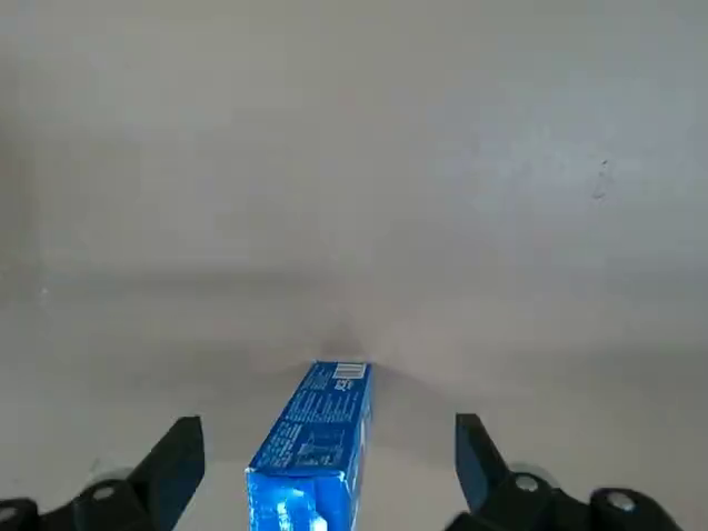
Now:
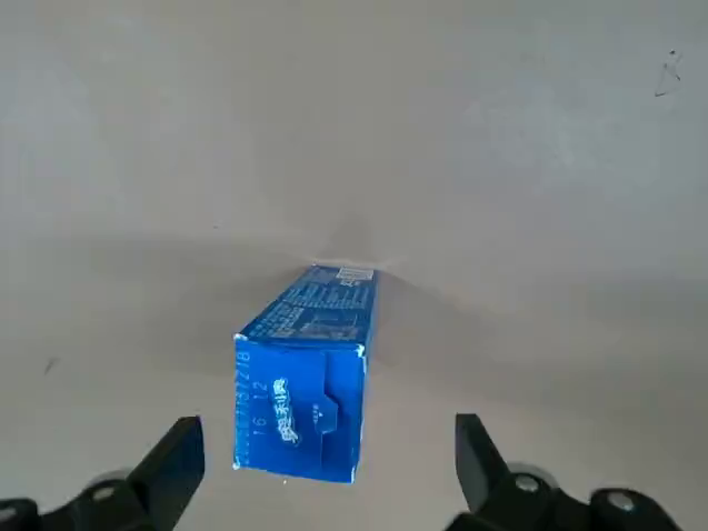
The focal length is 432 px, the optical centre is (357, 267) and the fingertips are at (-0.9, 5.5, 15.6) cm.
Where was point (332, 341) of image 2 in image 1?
[320, 467]
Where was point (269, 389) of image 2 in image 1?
[274, 510]
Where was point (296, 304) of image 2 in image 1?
[296, 421]
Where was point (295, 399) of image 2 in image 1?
[294, 517]
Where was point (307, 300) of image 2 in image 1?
[305, 414]
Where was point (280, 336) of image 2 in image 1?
[280, 464]
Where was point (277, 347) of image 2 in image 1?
[277, 477]
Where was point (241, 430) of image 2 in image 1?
out of view
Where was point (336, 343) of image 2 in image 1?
[323, 469]
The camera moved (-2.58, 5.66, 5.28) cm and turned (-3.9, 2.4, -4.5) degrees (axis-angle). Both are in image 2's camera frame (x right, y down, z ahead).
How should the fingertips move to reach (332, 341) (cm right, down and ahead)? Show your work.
In image 1: (320, 467)
Lens distortion: small
Corrected for the turn = (320, 467) rotated by (3.9, -2.4, 4.5) degrees = (289, 429)
Shift in y = 429 − 341 = 88 px
Pixels from centre = 429 − 267 = 162 px
Depth = (focal length × move down − pixels from centre × move ahead) ÷ shift = (432 × 5.66 − 162 × 5.28) ÷ 88 = (2445.12 − 855.36) ÷ 88 = 1589.76 ÷ 88 = 18.1 cm
Right of the camera = (x − centre x) × depth ÷ focal length = (332 − 357) × 18.1 ÷ 432 = -1.0 cm
Down from the camera = (y − centre y) × depth ÷ focal length = (341 − 267) × 18.1 ÷ 432 = 3.1 cm
Offset = (right, down, depth) − fingertips = (-1.0, 3.1, 18.1) − (-0.9, 5.5, 15.6) = (-0.1, -2.4, 2.5) cm
Between the fingers? no
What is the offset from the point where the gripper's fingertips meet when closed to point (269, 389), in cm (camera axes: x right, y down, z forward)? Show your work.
In image 1: (274, 510)
Lens distortion: small
Corrected for the turn = (274, 510) rotated by (3.9, -2.4, 4.5) degrees = (241, 467)
Shift in y = 467 − 389 = 78 px
Pixels from centre = 467 − 267 = 200 px
Depth = (focal length × move down − pixels from centre × move ahead) ÷ shift = (432 × 5.66 − 200 × 5.28) ÷ 78 = (2445.12 − 1056) ÷ 78 = 1389.12 ÷ 78 = 17.8 cm
Right of the camera = (x − centre x) × depth ÷ focal length = (269 − 357) × 17.8 ÷ 432 = -3.6 cm
Down from the camera = (y − centre y) × depth ÷ focal length = (389 − 267) × 17.8 ÷ 432 = 5.0 cm
Offset = (right, down, depth) − fingertips = (-3.6, 5.0, 17.8) − (-0.9, 5.5, 15.6) = (-2.7, -0.5, 2.2) cm
Between the fingers? no
